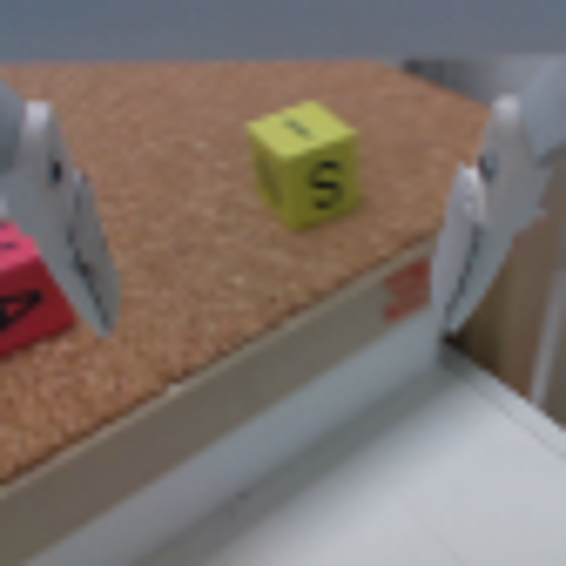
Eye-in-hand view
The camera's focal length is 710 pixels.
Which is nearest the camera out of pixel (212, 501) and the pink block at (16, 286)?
The pink block at (16, 286)
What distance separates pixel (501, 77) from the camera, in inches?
About 19.7 inches
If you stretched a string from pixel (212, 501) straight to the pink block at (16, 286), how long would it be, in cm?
About 13.6 centimeters
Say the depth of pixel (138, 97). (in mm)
About 395 millimeters
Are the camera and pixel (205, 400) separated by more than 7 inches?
Yep
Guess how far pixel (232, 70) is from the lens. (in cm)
About 41.5 centimeters
